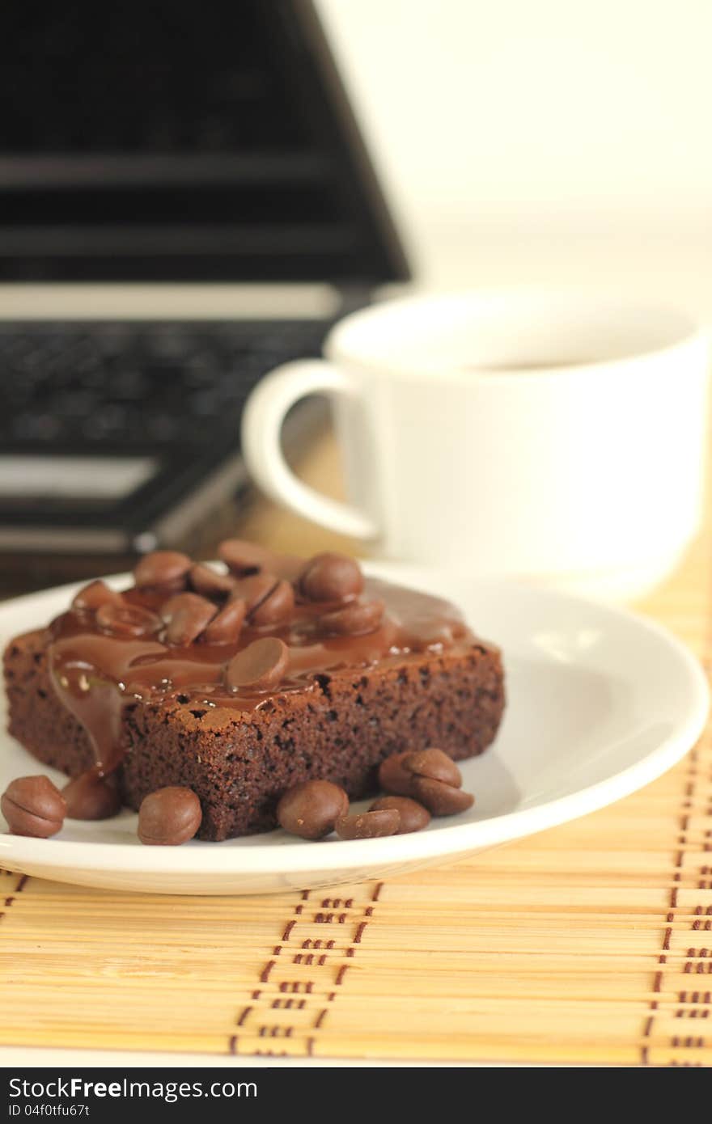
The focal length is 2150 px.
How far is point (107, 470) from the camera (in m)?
0.51
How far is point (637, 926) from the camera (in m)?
0.37
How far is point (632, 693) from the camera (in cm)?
41.9
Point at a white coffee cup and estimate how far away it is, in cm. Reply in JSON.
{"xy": [505, 437], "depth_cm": 47.5}
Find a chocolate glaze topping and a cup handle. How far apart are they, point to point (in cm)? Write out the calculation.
Chocolate glaze topping: at (204, 666), depth ≈ 39.5 cm
Cup handle: at (271, 451), depth ≈ 49.9 cm
Gap in the image plane ≈ 4.6 cm
Depth gap = 49.9 − 39.5 = 10.4 cm
Straight-line distance = √(gap in the image plane² + depth gap²) = √(4.6² + 10.4²) = 11.4 cm
